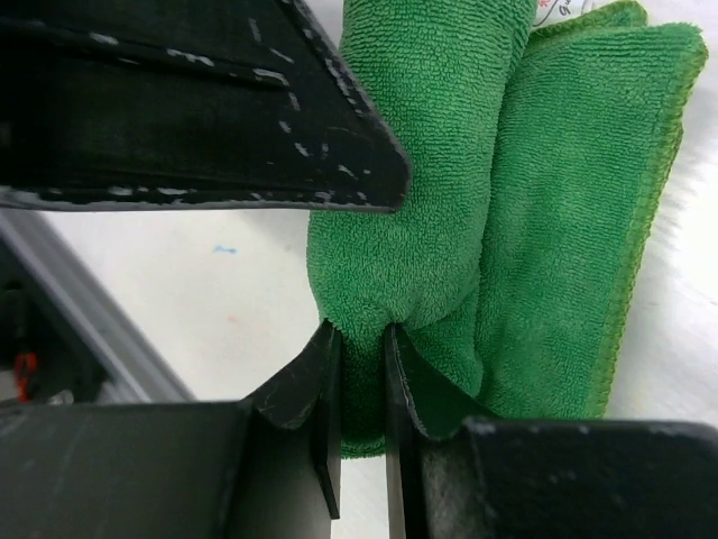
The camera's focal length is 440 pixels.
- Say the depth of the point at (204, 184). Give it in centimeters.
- 8.0 centimeters
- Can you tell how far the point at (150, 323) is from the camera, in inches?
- 10.5 inches
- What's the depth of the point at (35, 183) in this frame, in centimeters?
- 6.4 centimeters
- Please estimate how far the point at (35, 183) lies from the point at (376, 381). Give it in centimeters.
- 9.4 centimeters
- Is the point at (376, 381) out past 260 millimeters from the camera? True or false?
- false
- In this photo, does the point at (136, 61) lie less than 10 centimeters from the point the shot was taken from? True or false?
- true
